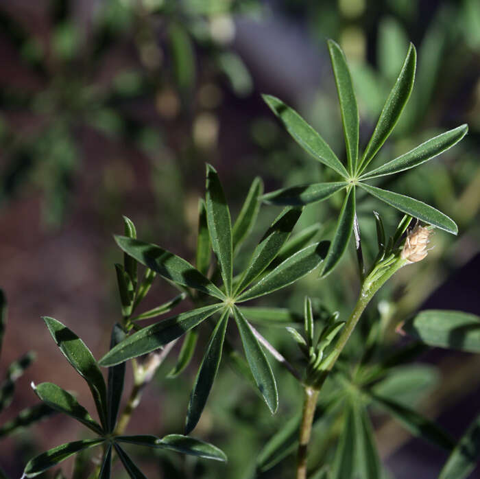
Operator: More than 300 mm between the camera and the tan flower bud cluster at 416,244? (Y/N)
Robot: N.
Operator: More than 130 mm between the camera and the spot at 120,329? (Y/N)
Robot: Y.
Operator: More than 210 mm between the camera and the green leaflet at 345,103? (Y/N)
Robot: N.
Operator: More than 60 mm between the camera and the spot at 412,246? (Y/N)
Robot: Y.
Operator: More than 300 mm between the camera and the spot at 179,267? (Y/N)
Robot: N.
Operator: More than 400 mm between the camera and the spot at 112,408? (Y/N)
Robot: N.
